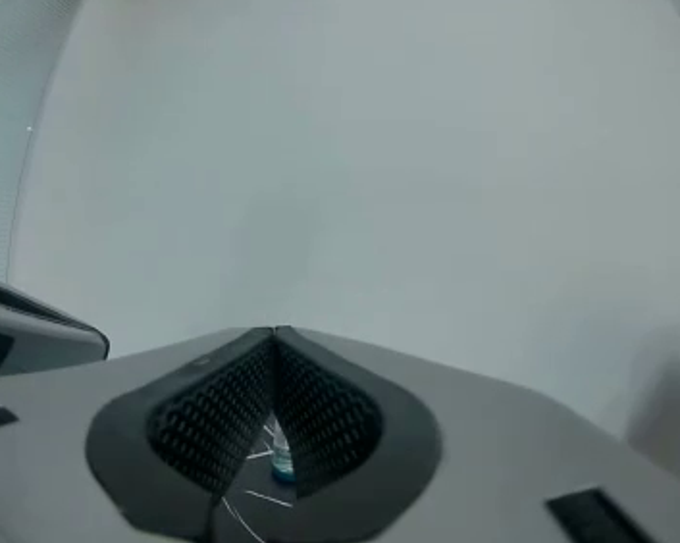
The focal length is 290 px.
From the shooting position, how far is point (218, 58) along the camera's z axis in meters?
0.81

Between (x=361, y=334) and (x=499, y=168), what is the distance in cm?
58.9

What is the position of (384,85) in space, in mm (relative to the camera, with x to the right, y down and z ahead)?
(155, -542, 761)

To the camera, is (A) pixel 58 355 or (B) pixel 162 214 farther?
(B) pixel 162 214

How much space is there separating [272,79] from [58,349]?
3.176 feet

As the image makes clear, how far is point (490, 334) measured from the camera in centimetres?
78.8

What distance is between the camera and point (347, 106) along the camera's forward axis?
78.0 centimetres

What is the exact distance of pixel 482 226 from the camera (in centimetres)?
77.0

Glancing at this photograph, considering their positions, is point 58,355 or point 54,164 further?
point 54,164

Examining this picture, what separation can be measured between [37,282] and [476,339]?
1.59 metres

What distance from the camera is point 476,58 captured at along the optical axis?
717mm

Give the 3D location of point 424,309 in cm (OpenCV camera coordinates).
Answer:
(22.5, 10.3, 80.6)

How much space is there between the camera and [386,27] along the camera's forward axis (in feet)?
2.42

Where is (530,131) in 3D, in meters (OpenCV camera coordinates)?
(0.566, -0.358, 0.725)

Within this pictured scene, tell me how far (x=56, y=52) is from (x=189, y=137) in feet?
2.87

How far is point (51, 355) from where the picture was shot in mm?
107

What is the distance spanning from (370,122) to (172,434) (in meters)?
0.87

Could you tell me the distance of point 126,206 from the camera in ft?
2.83

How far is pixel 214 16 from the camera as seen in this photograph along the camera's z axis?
2.636ft

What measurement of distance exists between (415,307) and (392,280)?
0.09 meters

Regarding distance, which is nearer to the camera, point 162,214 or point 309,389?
point 309,389
